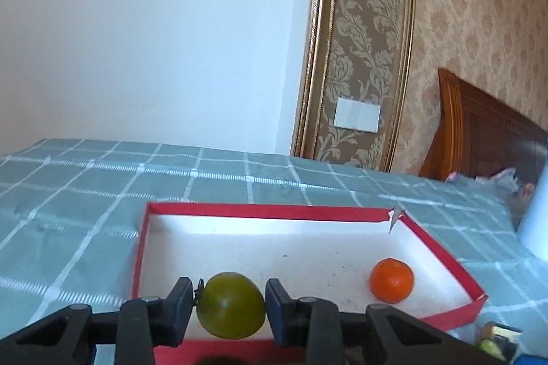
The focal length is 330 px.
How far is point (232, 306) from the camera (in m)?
0.142
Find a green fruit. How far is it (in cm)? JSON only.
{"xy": [229, 305], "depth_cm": 14.2}
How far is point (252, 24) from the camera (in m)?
0.808
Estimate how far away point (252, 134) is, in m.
0.946
